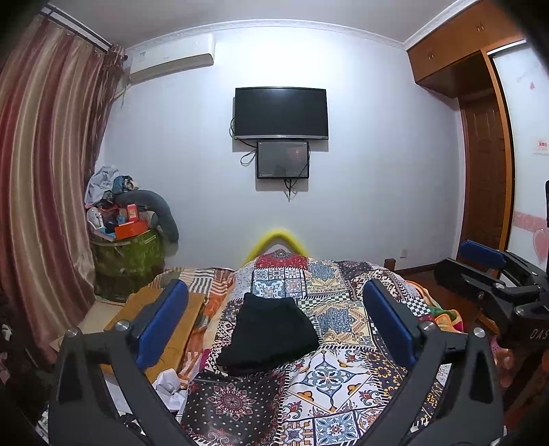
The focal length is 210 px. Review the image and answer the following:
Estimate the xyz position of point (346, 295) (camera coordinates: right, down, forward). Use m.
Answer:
(0.274, 0.286, 0.742)

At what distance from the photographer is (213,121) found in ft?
5.039

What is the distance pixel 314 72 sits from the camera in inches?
58.06

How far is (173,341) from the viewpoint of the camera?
540mm

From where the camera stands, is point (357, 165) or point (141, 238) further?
point (357, 165)

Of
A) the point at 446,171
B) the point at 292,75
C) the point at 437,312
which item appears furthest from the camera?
the point at 446,171

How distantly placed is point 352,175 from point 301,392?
1650 millimetres

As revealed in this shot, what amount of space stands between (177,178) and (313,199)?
1.140m

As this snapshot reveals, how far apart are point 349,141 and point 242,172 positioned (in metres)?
0.927

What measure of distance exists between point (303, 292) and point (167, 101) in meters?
1.844

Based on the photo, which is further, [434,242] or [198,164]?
[434,242]

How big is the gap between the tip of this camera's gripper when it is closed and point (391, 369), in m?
0.434

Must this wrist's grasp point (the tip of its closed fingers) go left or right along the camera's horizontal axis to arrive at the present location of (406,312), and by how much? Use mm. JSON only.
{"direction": "right", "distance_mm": 63}

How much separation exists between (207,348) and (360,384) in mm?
410

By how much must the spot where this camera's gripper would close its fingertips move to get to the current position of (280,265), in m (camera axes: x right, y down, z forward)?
(0.023, 0.164, 0.802)

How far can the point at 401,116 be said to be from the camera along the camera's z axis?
61.80 inches

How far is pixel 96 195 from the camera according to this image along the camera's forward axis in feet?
4.287

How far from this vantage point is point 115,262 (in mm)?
1224

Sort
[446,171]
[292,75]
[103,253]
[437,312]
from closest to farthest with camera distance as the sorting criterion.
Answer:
1. [437,312]
2. [103,253]
3. [292,75]
4. [446,171]

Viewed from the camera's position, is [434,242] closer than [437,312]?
No

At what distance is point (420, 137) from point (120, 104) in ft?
9.891

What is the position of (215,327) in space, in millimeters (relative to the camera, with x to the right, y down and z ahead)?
(-198, 347, 612)

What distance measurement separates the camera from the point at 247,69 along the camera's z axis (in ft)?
4.763

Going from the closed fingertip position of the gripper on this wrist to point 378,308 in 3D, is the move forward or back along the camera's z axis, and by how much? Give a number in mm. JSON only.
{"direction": "back", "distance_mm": 34}

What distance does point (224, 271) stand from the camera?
1113 millimetres

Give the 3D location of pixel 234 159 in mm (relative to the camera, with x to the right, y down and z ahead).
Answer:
(-322, -491, 1608)

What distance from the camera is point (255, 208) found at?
168.8cm
